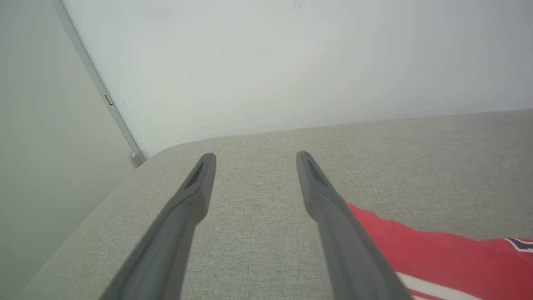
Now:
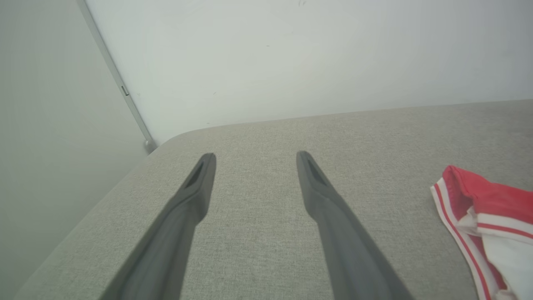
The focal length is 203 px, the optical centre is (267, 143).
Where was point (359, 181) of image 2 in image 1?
[369, 205]
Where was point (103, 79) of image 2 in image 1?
[83, 88]
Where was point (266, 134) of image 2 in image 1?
[260, 146]
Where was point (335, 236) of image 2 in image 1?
on the gripper
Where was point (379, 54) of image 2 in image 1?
[377, 54]
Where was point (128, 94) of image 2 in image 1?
[112, 103]
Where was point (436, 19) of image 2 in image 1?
[436, 16]
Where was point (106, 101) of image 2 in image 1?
[88, 112]
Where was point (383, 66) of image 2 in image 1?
[381, 67]
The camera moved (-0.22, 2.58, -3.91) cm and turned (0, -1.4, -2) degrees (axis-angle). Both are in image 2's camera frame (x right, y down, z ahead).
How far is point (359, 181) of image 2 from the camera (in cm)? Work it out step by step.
In image 1: (369, 205)
Lens distortion: small
Corrected for the turn = (369, 205) rotated by (0, 1.4, 2) degrees = (373, 209)
Parallax in y = 209 - 181 = 28 px
Pixels from centre = 209 - 143 = 66 px
Depth = (focal length × move down - pixels from centre × move ahead) / parallax = (203 × 2.58 - 66 × (-3.91)) / 28 = (523.74 - (-258.06)) / 28 = 781.8 / 28 = 27.9 cm
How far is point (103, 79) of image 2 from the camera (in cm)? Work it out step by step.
In image 1: (83, 88)
Lens distortion: too large to triangulate
Depth ≈ 67.8 cm
